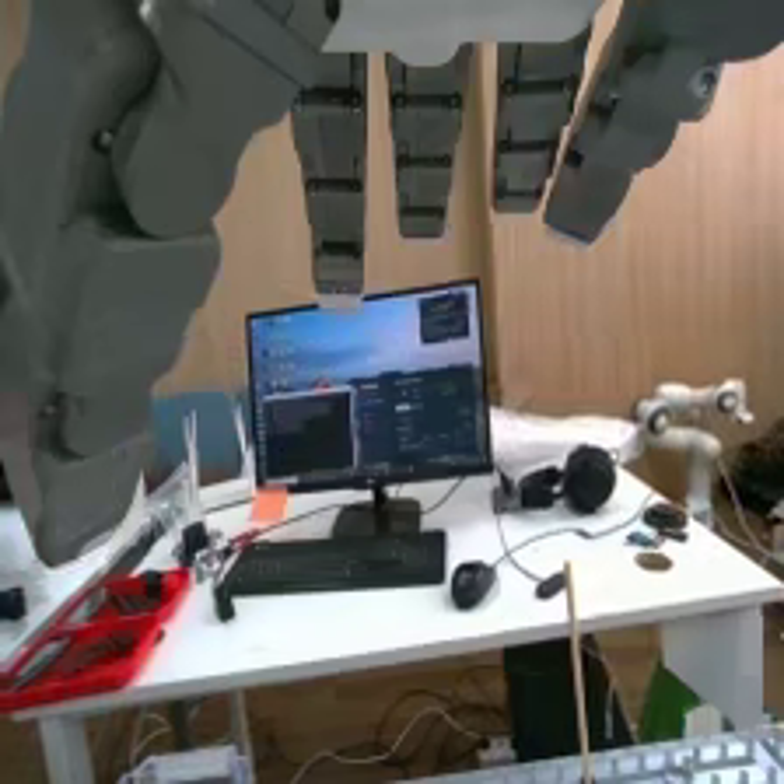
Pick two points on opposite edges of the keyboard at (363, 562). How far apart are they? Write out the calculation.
Real size ≈ 42.9 cm
Edge pixels: (228, 571), (441, 558)
Size in the image = √((441 − 228)² + (571 − 558)²) = 213 px
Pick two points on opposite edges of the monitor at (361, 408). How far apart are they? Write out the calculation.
Real size ≈ 53.9 cm
Edge pixels: (252, 416), (486, 401)
Size in the image = √((486 − 252)² + (416 − 401)²) = 234 px
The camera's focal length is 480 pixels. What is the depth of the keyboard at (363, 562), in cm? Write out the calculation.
Depth = focal length × real size / size in the image = 480 × 42.9 / 213 = 96.7 cm
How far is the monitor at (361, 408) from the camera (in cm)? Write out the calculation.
Depth = focal length × real size / size in the image = 480 × 53.9 / 234 = 110.6 cm
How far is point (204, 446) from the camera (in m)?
2.415
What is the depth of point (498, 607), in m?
0.780
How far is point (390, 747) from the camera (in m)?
1.579
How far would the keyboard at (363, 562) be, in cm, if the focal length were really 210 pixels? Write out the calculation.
Depth = focal length × real size / size in the image = 210 × 42.9 / 213 = 42.3 cm
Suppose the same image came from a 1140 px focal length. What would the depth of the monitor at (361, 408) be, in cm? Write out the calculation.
Depth = focal length × real size / size in the image = 1140 × 53.9 / 234 = 262.6 cm
